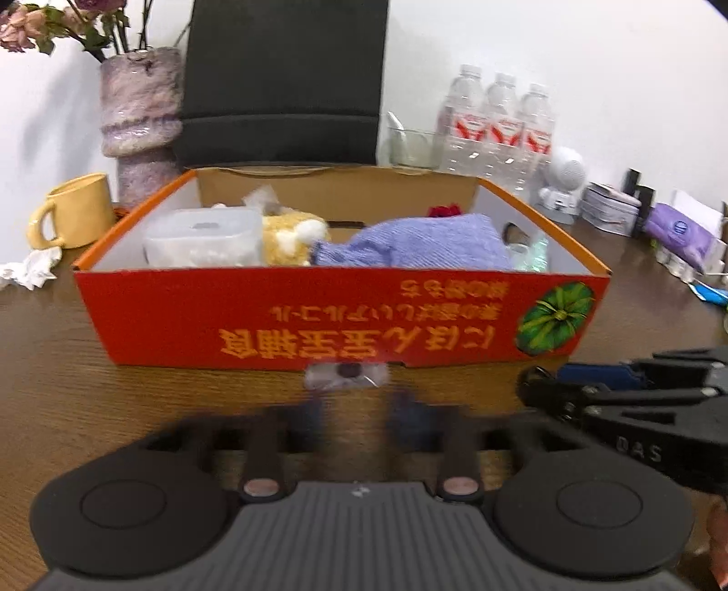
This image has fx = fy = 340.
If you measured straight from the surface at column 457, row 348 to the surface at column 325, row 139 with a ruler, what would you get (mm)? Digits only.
316
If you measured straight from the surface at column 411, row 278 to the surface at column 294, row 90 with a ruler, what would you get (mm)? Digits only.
329
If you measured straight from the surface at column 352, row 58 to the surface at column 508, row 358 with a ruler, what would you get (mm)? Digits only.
367
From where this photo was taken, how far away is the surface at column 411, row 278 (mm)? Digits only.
162
